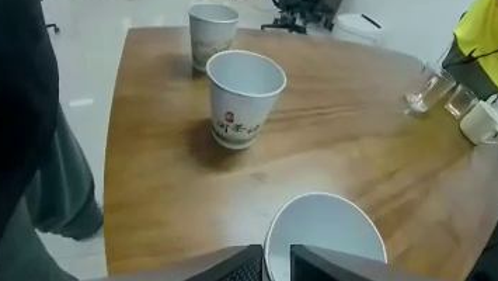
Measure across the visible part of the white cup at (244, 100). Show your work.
True size ≈ 5.7 cm
Opposite edges: (211, 100), (275, 100)
Size in the image = 275 - 211 = 64 px
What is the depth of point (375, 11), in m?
2.16
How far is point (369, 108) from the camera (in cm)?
37.1
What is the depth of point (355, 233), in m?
0.12
